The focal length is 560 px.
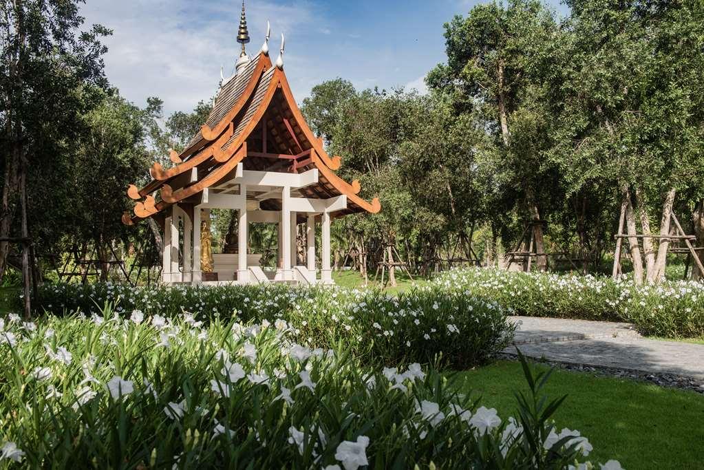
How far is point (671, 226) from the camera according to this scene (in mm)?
22828

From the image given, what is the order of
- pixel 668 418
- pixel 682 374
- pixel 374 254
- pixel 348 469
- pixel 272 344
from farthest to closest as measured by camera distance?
1. pixel 374 254
2. pixel 682 374
3. pixel 668 418
4. pixel 272 344
5. pixel 348 469

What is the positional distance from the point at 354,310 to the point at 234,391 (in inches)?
197

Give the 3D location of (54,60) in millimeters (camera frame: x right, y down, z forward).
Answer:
(-7234, -4253, 13508)

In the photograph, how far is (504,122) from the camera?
24.5 meters

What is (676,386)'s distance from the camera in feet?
19.8

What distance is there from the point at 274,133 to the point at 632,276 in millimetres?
13546

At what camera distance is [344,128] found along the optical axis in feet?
92.2

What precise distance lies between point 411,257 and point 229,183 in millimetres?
19511

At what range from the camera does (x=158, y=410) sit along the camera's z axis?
198 cm

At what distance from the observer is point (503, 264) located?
80.3 feet

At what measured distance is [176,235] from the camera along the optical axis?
17.6m

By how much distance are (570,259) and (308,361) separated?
20106mm

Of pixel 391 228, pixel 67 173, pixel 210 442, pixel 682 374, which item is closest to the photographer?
pixel 210 442

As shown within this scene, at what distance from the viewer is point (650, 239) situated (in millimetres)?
17797

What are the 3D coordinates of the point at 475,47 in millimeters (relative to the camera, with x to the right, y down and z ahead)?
(5929, -9042, 26719)

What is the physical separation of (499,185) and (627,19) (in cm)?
787

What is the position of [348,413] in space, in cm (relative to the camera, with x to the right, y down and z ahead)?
(-1, 63, 196)

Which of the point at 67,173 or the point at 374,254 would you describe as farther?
the point at 374,254

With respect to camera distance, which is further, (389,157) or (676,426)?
(389,157)

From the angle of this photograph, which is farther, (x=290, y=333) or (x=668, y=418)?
(x=668, y=418)

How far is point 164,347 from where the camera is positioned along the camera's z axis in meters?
2.86

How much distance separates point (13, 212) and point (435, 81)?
20773 millimetres
